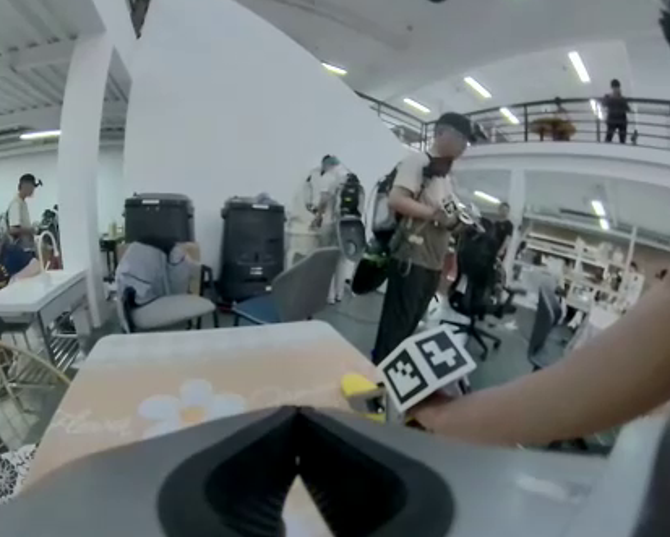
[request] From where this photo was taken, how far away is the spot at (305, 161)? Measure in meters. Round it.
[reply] 2.9
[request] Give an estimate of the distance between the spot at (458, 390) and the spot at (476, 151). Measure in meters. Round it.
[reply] 5.5
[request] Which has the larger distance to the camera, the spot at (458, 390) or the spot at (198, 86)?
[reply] spot at (198, 86)
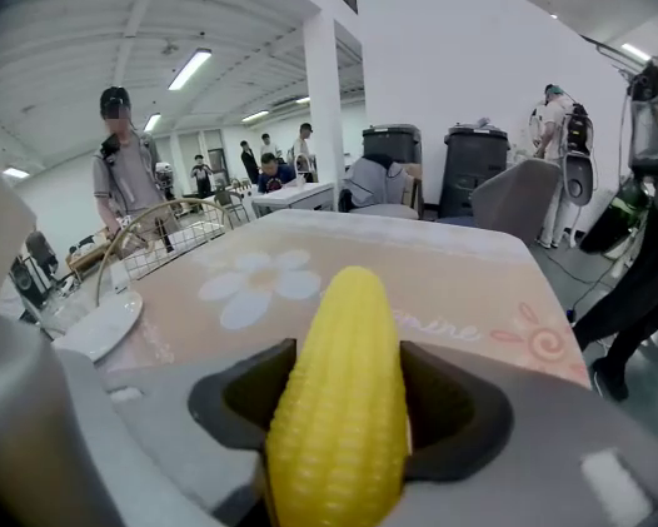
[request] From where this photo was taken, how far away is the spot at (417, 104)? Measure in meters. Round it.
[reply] 1.6
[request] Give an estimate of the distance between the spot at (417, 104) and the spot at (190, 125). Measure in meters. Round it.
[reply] 5.7
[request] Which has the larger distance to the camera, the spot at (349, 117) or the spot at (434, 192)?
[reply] spot at (349, 117)
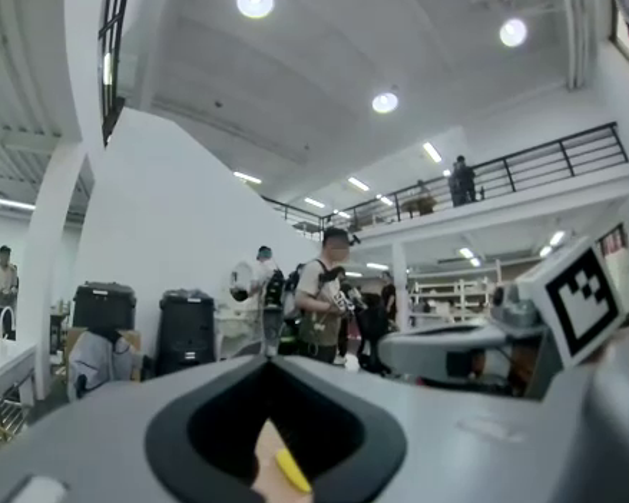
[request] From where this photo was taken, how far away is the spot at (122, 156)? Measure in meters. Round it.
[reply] 2.0
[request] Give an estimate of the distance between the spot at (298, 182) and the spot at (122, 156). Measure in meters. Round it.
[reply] 6.5
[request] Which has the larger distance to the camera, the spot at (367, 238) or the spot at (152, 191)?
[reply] spot at (367, 238)
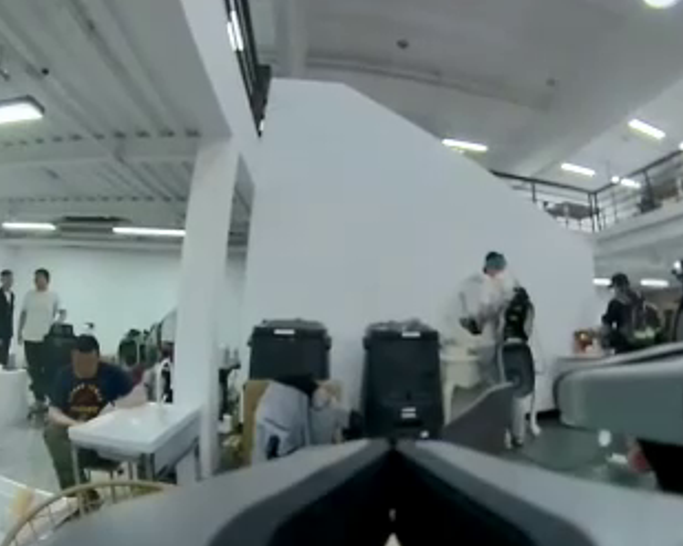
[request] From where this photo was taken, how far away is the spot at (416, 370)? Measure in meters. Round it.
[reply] 2.3
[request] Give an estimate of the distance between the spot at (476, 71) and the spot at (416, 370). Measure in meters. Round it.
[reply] 5.7
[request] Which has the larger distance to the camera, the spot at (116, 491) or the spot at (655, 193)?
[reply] spot at (655, 193)
